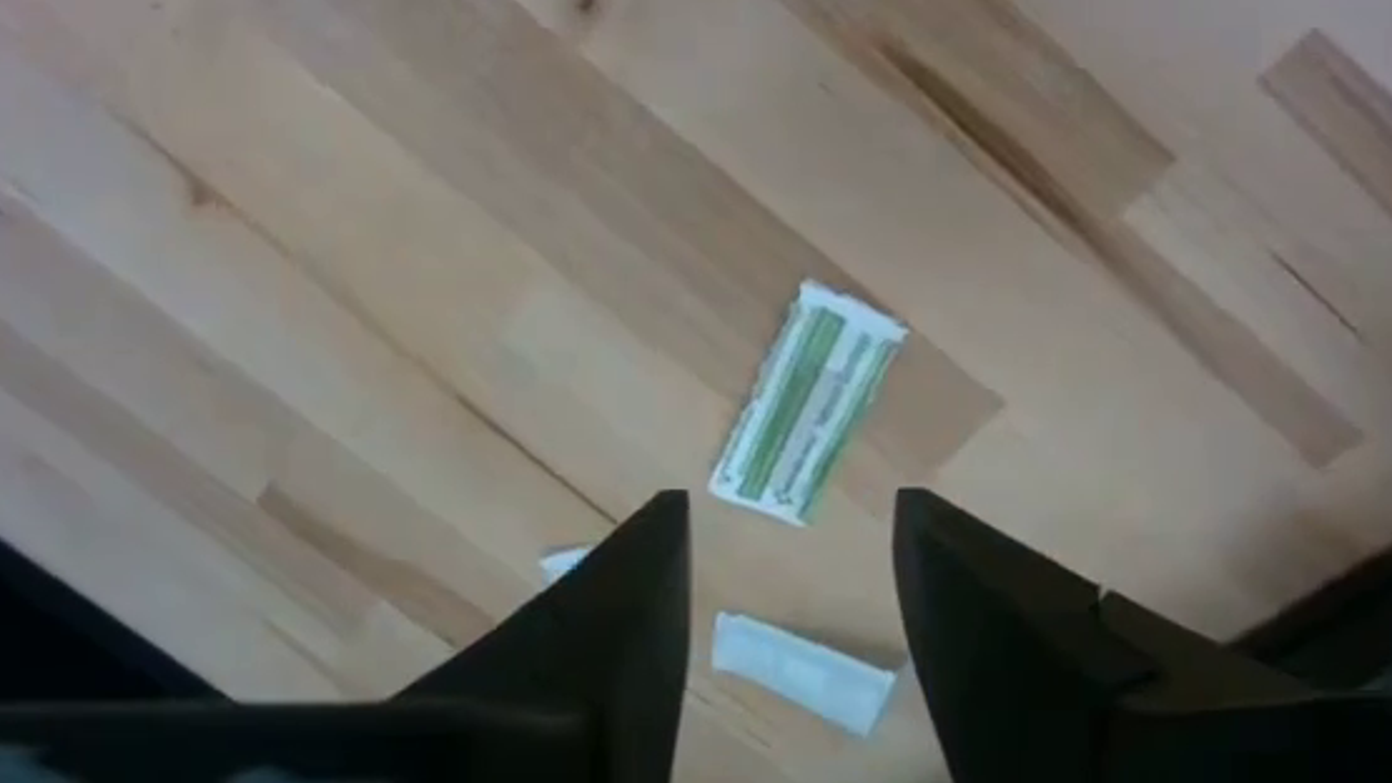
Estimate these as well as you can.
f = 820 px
- how long the small white packet at pixel (818, 676) in real life
No need to be exact.
- 5 cm
- Report the depth value at the small white packet at pixel (818, 676). No need to be exact.
- 22 cm
